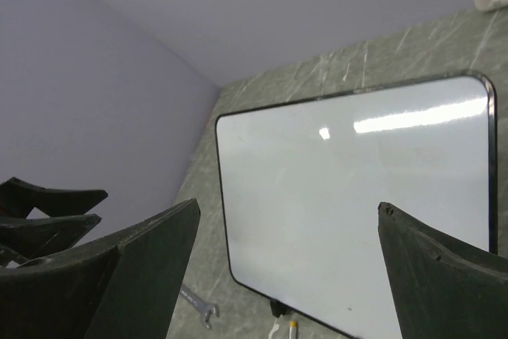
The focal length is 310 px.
sideways offset of the whiteboard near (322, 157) from fingertips:
3.4 cm right
the marker fingertip range:
38.7 cm
the whiteboard approach depth from fingertips:
16.7 cm
